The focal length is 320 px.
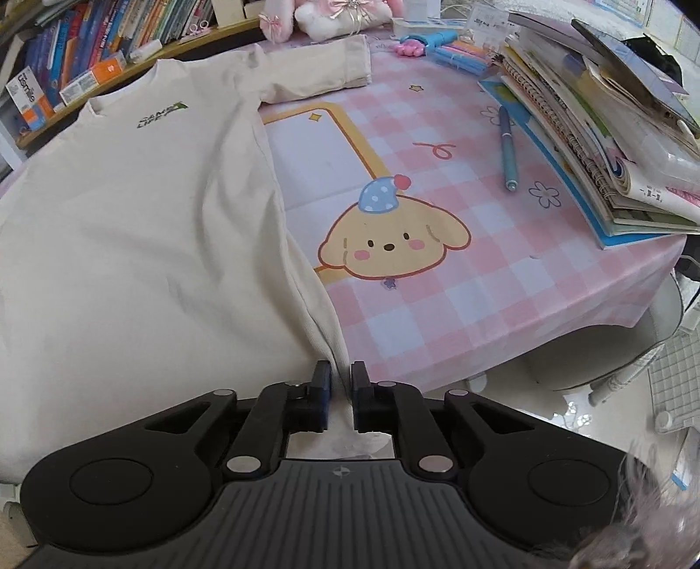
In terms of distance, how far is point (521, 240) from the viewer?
0.204 metres

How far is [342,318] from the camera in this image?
18.8 centimetres

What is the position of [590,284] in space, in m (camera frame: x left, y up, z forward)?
(-0.180, 0.005, 0.182)

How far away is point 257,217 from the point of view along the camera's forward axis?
0.211 meters

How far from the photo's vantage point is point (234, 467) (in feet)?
0.179

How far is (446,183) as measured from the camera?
23.3 cm

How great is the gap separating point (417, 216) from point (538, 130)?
0.642ft

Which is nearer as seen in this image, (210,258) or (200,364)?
(200,364)

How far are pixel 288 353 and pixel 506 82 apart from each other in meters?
0.383

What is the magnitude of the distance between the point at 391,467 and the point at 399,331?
0.129 meters

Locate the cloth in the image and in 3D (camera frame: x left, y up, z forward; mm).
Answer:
[481,272], at (-91, 12, 194)

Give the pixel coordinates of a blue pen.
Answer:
[508,148]

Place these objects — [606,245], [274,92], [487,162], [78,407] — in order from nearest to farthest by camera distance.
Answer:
[78,407] < [606,245] < [487,162] < [274,92]

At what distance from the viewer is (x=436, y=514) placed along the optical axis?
4.2cm

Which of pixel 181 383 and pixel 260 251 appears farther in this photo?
pixel 260 251

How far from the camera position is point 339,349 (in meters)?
0.148

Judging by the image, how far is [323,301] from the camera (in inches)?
6.59

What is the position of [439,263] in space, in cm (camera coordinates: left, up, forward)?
(-6.4, 1.8, 20.0)

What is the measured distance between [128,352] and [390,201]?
8.42 inches
